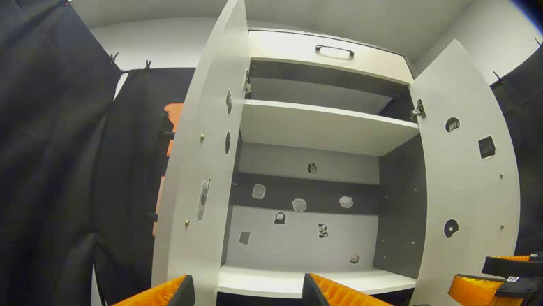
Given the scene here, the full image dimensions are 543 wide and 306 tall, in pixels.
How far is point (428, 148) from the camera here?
47.5 cm

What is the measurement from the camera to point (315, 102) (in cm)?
78.1

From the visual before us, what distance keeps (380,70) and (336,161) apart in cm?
37.3

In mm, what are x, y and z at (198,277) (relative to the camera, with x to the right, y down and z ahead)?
(-87, 173, 224)

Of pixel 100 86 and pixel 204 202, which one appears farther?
pixel 100 86

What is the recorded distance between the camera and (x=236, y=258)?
24.64 inches

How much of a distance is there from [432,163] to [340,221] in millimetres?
365

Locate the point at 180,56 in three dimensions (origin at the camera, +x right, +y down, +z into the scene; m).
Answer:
(-0.579, -0.737, 1.266)

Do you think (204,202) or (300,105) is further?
(300,105)

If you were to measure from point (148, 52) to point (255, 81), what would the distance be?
3.726 feet

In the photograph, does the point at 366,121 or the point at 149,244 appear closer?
the point at 366,121

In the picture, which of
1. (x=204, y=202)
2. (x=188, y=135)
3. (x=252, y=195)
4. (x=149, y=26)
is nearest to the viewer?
(x=188, y=135)

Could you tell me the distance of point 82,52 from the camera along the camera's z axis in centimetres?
61.2

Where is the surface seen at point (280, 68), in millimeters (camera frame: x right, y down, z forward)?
(33, -282, 618)

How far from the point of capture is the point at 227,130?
1.133ft

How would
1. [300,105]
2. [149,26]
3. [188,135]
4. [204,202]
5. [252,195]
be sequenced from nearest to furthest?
[188,135]
[204,202]
[300,105]
[252,195]
[149,26]

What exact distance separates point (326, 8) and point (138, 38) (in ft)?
4.899

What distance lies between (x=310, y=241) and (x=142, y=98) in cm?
107.1

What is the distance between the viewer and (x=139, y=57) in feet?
4.054

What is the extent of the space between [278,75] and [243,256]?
65.0 cm

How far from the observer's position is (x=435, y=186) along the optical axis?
425 millimetres

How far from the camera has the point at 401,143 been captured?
0.624 metres

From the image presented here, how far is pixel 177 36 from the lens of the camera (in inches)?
53.23
